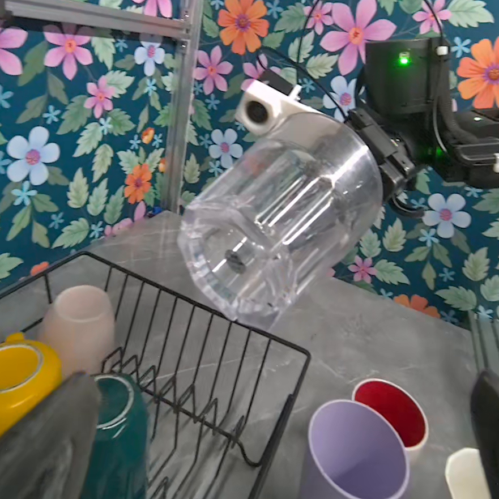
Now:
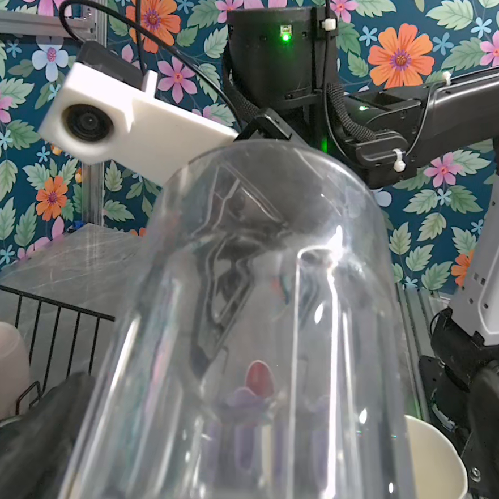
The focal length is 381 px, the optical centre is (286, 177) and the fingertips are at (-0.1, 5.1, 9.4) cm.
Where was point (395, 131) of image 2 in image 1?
out of view
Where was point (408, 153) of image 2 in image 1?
out of view
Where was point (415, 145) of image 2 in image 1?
out of view
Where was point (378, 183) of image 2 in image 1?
[477, 181]
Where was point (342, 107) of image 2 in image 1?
[451, 115]
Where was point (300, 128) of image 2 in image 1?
[411, 130]
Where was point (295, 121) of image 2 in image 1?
[407, 124]
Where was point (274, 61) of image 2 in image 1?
[395, 78]
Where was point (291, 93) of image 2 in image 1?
[406, 102]
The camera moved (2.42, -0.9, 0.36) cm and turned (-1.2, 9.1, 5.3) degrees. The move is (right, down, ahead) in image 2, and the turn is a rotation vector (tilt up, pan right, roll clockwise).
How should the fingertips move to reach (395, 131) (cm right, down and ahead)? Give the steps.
In image 1: out of view, so can't triangulate
Depth ≈ 29.9 cm
Right of the camera ≈ 8.5 cm
Down from the camera ≈ -3.4 cm
Offset = (right, down, depth) - fingertips = (8.5, -3.4, 29.9) - (-0.1, 5.1, 9.4) = (8.6, -8.5, 20.5) cm
Between the fingers? no
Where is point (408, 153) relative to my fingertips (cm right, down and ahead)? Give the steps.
In image 1: out of view, so can't triangulate
Depth ≈ 30.5 cm
Right of the camera = (x - centre x) · depth / focal length = (408 - 286) · 30.5 / 381 = 9.8 cm
Down from the camera = (y - centre y) · depth / focal length = (153 - 177) · 30.5 / 381 = -1.9 cm
Offset = (right, down, depth) - fingertips = (9.8, -1.9, 30.5) - (-0.1, 5.1, 9.4) = (9.9, -7.0, 21.1) cm
Between the fingers? no
